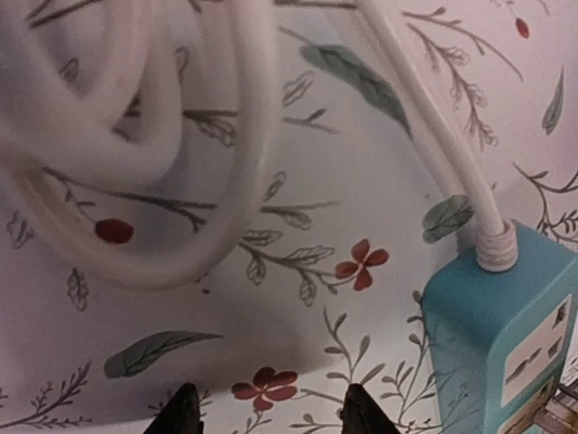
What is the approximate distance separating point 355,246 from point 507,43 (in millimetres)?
77

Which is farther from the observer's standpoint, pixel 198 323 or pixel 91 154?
pixel 198 323

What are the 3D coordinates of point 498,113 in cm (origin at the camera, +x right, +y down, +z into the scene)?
(6.4, -3.1, 9.7)

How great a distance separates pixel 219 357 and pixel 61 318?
0.136 ft

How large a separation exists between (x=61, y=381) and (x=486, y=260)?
0.403ft

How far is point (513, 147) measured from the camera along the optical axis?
104 mm

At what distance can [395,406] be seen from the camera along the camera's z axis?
0.128 m

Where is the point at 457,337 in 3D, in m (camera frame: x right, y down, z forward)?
(0.050, 0.035, 0.098)

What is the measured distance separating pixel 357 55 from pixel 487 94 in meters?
0.046

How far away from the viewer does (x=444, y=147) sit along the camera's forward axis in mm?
93

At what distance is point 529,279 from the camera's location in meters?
0.088

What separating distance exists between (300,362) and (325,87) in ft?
0.244

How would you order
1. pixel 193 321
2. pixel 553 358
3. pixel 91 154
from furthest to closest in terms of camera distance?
pixel 553 358 > pixel 193 321 > pixel 91 154

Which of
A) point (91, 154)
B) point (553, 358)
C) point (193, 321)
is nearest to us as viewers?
point (91, 154)

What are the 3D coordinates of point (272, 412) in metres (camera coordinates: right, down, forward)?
(-0.005, 0.062, 0.105)

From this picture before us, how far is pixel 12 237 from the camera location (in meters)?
0.063

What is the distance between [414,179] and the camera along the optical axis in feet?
0.305

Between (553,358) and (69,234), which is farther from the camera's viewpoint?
(553,358)

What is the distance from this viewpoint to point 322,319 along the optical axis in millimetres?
98

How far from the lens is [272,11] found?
6.7 centimetres

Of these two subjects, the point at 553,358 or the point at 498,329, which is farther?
the point at 553,358

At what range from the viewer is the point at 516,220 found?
11.6cm
